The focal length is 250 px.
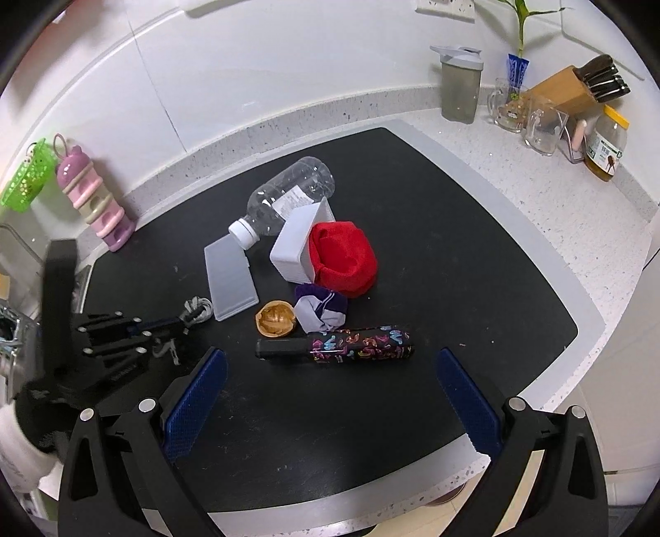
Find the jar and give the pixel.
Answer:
[606, 150]

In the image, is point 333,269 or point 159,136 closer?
point 333,269

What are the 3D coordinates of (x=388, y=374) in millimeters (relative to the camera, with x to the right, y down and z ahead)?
(45, 74, 187)

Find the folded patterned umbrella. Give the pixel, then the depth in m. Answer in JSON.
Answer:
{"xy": [338, 345], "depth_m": 0.183}

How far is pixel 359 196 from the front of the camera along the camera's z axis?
30.1 centimetres

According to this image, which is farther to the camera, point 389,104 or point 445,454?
point 389,104

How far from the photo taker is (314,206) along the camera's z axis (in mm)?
232

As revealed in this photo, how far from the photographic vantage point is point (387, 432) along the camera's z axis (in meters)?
0.162

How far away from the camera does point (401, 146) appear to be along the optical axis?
35.8 centimetres

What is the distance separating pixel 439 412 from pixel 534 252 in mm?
209

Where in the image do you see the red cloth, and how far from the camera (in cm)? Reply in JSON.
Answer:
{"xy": [342, 257], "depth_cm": 20.1}

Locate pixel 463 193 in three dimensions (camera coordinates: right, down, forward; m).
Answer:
(0.170, -0.113, 0.283)

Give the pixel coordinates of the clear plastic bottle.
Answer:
(288, 198)

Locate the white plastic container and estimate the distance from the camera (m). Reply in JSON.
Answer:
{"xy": [295, 241], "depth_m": 0.213}

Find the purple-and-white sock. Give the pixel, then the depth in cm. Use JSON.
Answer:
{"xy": [321, 310], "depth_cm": 19.2}

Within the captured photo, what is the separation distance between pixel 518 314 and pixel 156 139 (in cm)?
56.7

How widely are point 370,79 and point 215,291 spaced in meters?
0.456

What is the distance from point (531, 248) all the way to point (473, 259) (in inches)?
3.42

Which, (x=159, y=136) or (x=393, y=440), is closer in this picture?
(x=393, y=440)

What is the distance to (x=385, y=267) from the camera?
0.241m

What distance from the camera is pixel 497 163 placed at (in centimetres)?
31.2

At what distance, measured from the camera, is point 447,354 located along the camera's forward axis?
9.8 centimetres

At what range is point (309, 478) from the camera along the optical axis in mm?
149
